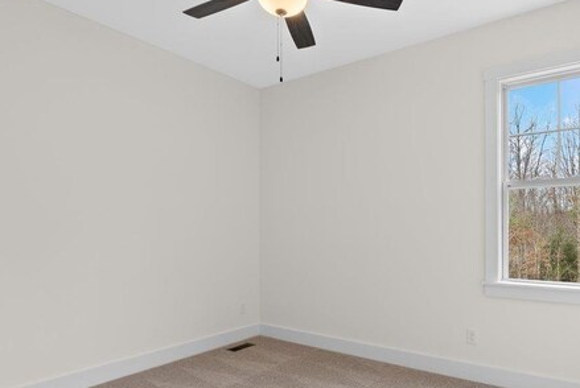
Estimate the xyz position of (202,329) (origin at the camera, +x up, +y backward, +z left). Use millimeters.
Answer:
(-1388, -4179, 868)

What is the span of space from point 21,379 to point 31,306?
502mm

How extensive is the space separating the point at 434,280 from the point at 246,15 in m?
2.63

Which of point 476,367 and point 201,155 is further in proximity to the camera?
point 201,155

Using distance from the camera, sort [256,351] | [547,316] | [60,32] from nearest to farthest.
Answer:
1. [547,316]
2. [60,32]
3. [256,351]

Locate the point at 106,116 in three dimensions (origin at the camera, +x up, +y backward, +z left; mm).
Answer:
(621, -3647, 1486)

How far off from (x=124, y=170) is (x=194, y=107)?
3.27ft

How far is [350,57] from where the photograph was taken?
396 centimetres

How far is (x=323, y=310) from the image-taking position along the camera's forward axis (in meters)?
4.13

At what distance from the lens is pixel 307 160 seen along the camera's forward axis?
4427mm

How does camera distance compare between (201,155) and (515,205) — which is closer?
(515,205)

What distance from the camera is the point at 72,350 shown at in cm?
328

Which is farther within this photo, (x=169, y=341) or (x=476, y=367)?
(x=169, y=341)

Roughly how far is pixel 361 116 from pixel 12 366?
3.40 m

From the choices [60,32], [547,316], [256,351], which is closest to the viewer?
[547,316]

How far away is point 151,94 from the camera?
396cm

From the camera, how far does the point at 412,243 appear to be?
351 centimetres

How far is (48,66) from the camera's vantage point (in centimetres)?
335

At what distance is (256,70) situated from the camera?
4.40m

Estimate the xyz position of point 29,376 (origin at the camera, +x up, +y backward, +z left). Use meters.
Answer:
(-1.31, -3.05, 1.83)

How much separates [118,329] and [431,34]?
11.9 feet

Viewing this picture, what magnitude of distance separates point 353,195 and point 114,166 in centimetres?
213

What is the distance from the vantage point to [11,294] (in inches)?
119
